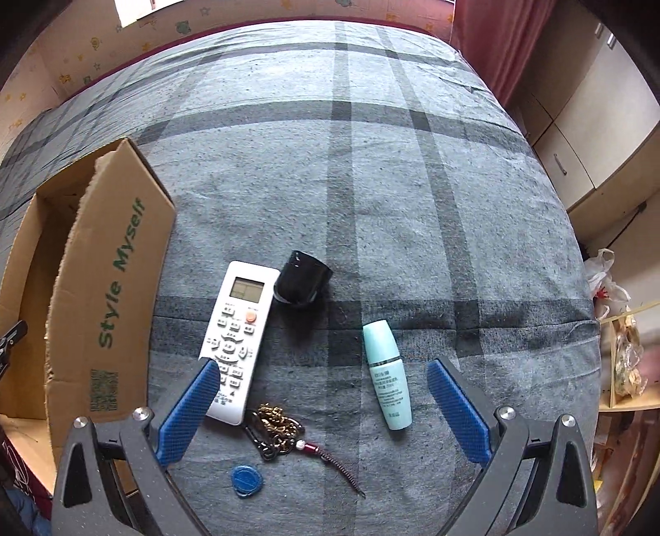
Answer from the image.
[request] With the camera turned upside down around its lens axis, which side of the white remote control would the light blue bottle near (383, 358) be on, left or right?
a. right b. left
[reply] b
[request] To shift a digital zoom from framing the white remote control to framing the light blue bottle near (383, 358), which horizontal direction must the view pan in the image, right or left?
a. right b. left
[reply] a
